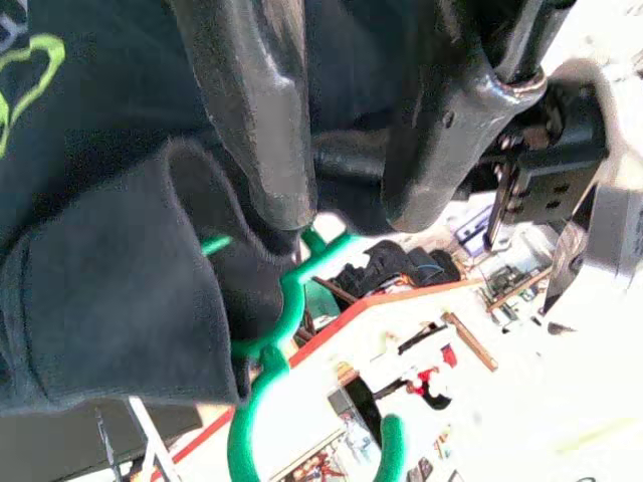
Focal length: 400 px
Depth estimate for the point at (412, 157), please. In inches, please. Looks like 2.9 inches.
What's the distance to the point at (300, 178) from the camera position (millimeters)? Estimated at 76 millimeters.
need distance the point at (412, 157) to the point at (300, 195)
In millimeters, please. roughly 23 millimeters
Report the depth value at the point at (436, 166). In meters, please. 0.072 meters or so.
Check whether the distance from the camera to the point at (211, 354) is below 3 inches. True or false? false
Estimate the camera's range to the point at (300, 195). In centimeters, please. About 8.2 centimeters.
